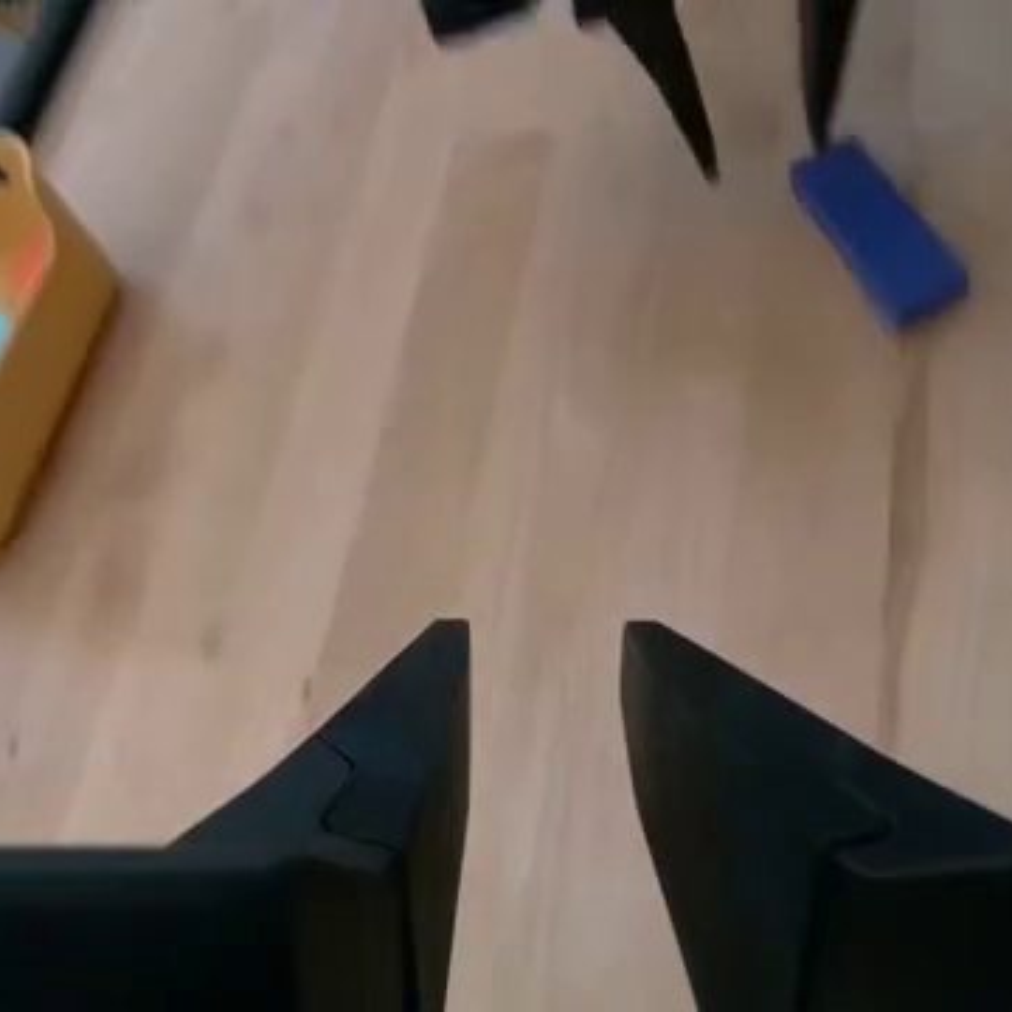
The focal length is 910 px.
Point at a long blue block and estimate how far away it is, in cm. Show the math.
Position in the image: (906, 265)
Endpoints: (844, 255), (911, 208)
Span in the image = √((911 − 844)² + (255 − 208)²) = 82 px
Real span ≈ 2.7 cm
Distance from the camera = focal length × real span / span in the image = 910 × 2.7 / 82 = 30.0 cm
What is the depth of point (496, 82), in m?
0.43
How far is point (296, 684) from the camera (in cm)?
33.8
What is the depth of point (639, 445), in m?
0.33
